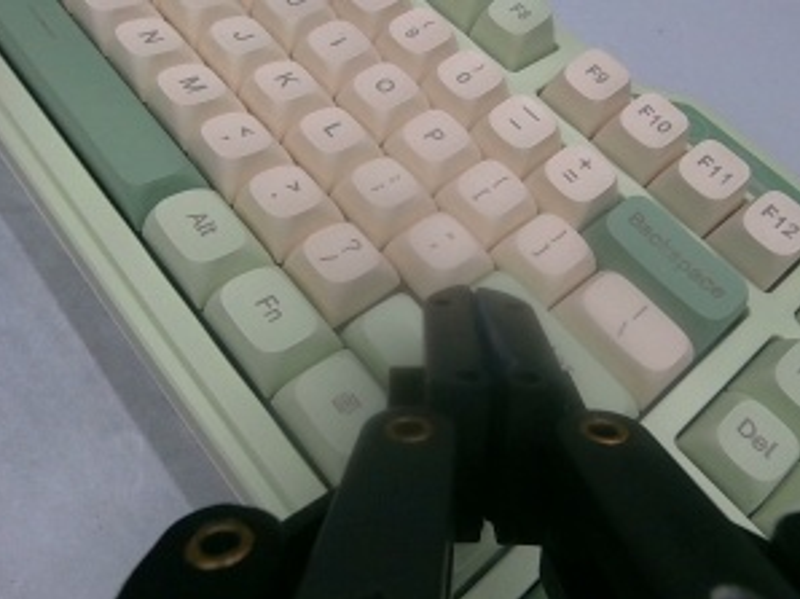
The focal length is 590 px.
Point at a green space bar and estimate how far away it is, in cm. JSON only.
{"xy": [132, 157], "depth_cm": 12.1}
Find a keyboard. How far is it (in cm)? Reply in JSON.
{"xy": [296, 162], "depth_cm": 13.3}
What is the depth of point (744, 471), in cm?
10.8
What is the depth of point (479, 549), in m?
0.086
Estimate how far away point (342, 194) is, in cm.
12.7
